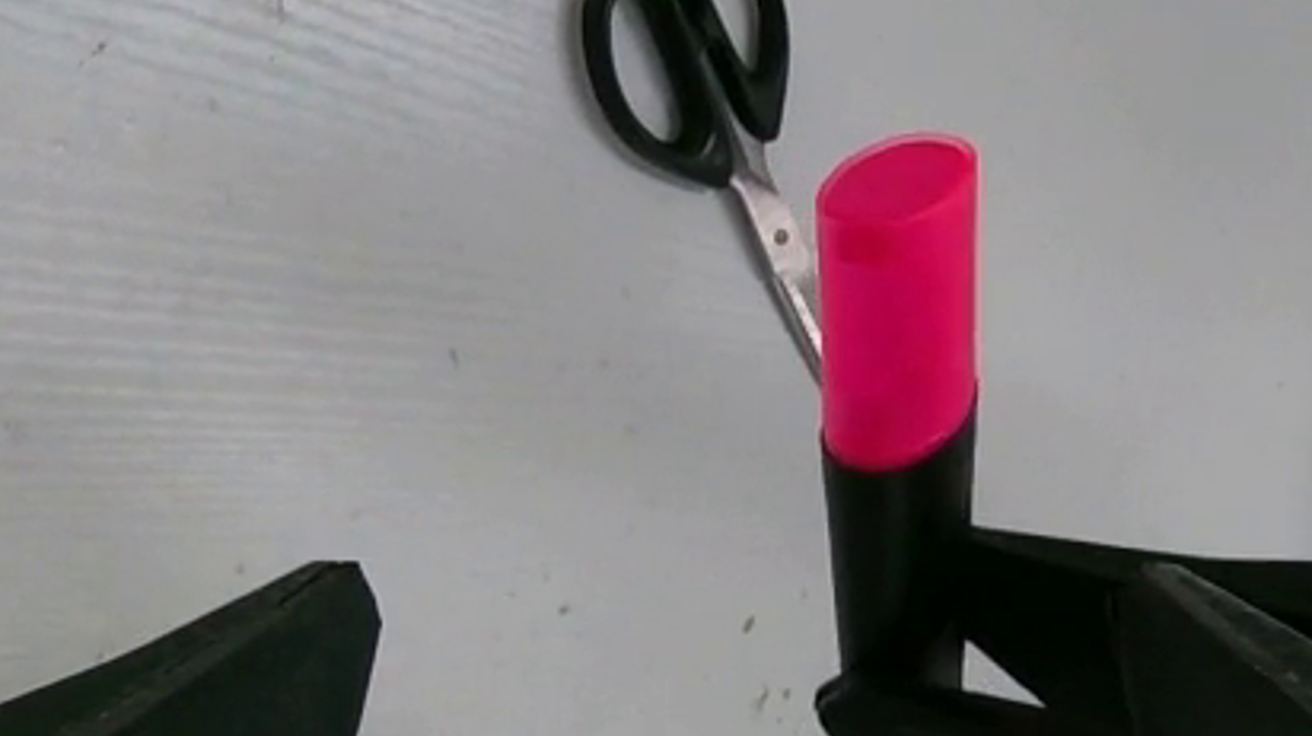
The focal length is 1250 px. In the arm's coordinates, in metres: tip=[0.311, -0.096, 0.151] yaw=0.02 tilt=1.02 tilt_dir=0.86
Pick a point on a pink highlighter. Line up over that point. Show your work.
Pink highlighter: at (893, 202)
Going straight down, the gripper lands at: (228, 438)
Gap right in the image: about 0.008 m
Gap up in the image: about 0.045 m
Image right, in the arm's axes = (cos(yaw), sin(yaw)) = (cos(0.02), sin(0.02)) = (1.000, 0.020)
Image up, in the arm's axes = (-sin(yaw), cos(yaw)) = (-0.020, 1.000)
Move = gap right * image right + gap up * image up = 0.008 * (1.000, 0.020) + 0.045 * (-0.020, 1.000) = (0.007, 0.045) m
Goal = tip + move = (0.311, -0.096) + (0.007, 0.045) = (0.318, -0.051) m
Distance to move = sqrt(0.007^2 + 0.045^2) = 0.046 m
Lined up to begin with (within 0.02 m)? 0.046 >= 0.02, so no
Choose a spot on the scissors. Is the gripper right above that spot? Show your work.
Scissors: at (730, 100)
Going straight down, the gripper lands at: (228, 438)
Gap right in the image: about 0.135 m
Gap up in the image: about 0.069 m
Image right, in the arm's axes = (cos(yaw), sin(yaw)) = (cos(0.02), sin(0.02)) = (1.000, 0.020)
Image up, in the arm's axes = (-sin(yaw), cos(yaw)) = (-0.020, 1.000)
Move = gap right * image right + gap up * image up = 0.135 * (1.000, 0.020) + 0.069 * (-0.020, 1.000) = (0.134, 0.072) m
Goal = tip + move = (0.311, -0.096) + (0.134, 0.072) = (0.445, -0.024) m
Distance to move = sqrt(0.134^2 + 0.072^2) = 0.152 m
Lined up (within 0.02 m)? 0.152 >= 0.02, so no
